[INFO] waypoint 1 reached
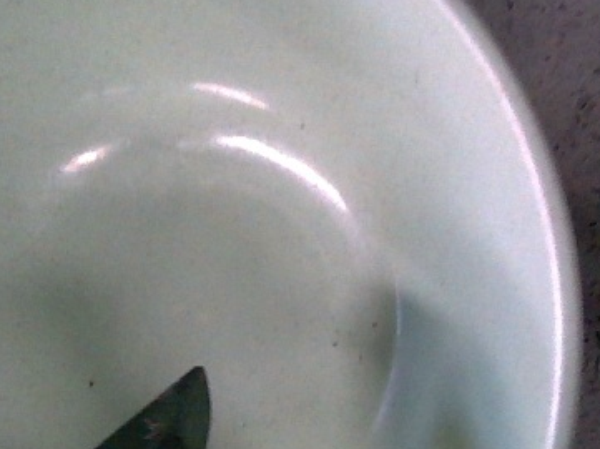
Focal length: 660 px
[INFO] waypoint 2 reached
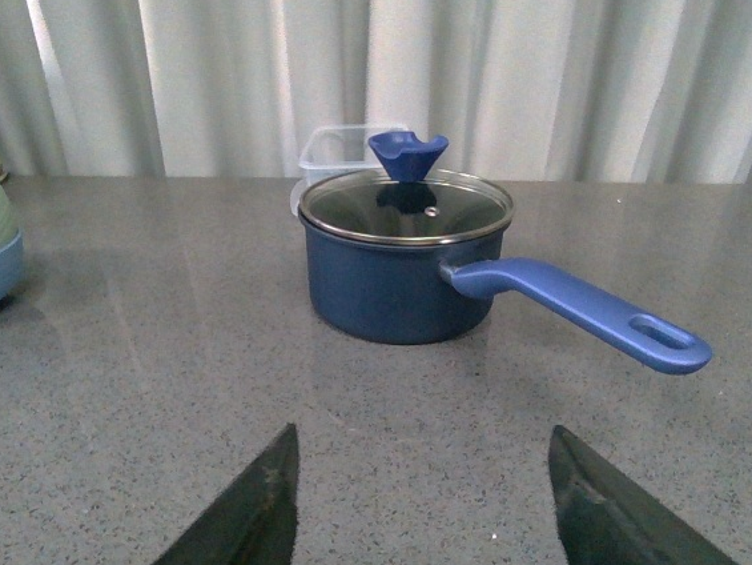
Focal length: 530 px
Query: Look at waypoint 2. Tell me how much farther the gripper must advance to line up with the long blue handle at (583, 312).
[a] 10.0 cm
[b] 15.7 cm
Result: b
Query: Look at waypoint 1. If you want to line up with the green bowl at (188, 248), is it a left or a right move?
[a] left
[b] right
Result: a
